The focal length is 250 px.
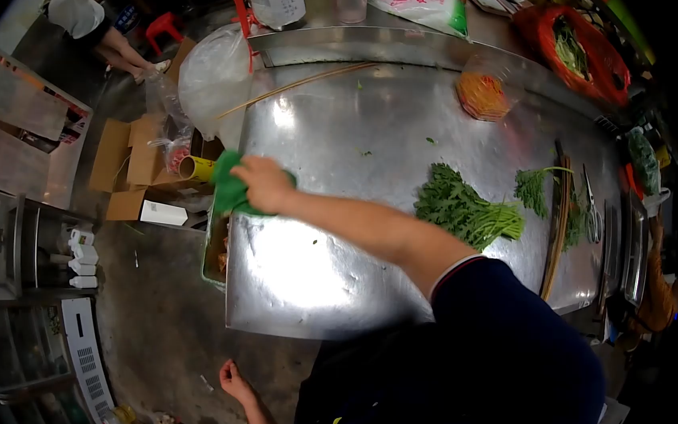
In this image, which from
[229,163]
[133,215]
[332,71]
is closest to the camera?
[229,163]

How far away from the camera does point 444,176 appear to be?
41.5cm

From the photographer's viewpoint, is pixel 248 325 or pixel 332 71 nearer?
pixel 248 325

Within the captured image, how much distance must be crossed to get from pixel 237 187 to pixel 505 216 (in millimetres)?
516

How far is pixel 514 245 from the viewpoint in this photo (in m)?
0.415

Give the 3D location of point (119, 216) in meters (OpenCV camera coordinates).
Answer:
(-1.254, 0.011, 0.997)

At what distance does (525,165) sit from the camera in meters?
0.454

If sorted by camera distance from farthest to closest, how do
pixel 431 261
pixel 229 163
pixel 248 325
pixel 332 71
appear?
pixel 332 71, pixel 229 163, pixel 248 325, pixel 431 261

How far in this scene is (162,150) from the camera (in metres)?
0.994

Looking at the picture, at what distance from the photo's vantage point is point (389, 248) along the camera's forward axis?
26.3 centimetres

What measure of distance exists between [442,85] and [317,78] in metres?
0.297

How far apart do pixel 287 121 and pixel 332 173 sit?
149mm

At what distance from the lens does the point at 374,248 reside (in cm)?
27.9

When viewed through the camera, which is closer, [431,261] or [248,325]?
[431,261]

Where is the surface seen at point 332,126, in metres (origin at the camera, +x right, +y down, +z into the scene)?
(-0.011, -0.170, 0.472)

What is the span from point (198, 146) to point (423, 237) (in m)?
0.941

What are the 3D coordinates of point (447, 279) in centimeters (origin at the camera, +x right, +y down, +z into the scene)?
(10.0, 6.0, 20.4)

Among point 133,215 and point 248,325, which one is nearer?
point 248,325

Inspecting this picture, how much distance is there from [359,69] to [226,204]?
16.51 inches

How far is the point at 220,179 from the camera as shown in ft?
1.460

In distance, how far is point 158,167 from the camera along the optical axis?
0.996 meters

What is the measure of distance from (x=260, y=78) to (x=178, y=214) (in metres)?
0.686

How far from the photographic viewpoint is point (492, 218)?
390 millimetres
